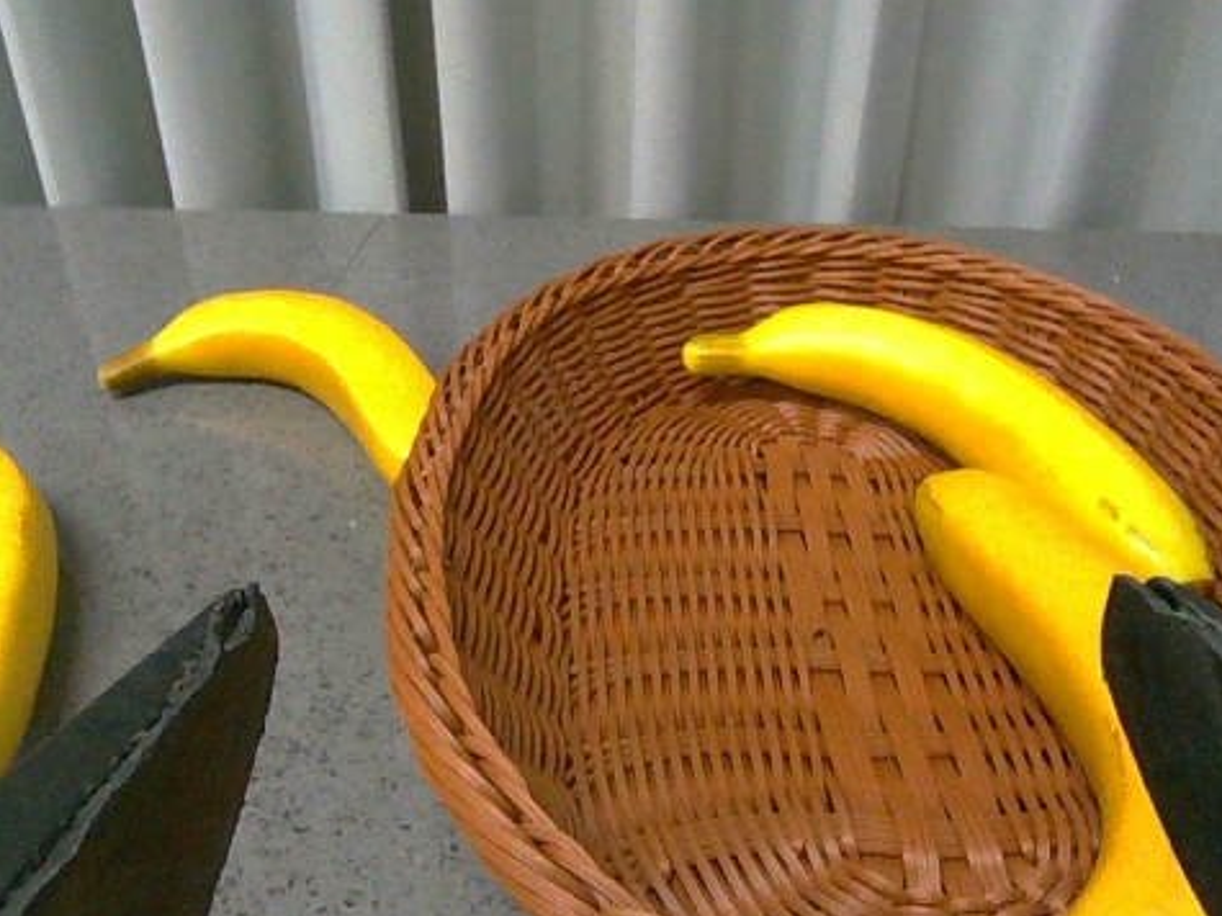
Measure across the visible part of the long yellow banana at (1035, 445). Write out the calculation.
True span: about 16.2 cm
Edges: (761, 322), (1192, 516)
Span in pixels = sqrt((1192 - 761)^2 + (516 - 322)^2) = 473 px
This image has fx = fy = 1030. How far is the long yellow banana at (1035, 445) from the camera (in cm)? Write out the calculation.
Distance from the camera = focal length * true span / span in pixels = 1030 * 16.2 / 473 = 35.3 cm
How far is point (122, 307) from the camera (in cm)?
51.8
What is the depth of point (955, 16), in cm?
59.6
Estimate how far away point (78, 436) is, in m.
0.414
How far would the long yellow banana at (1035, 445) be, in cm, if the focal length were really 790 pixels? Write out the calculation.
Distance from the camera = focal length * true span / span in pixels = 790 * 16.2 / 473 = 27.1 cm
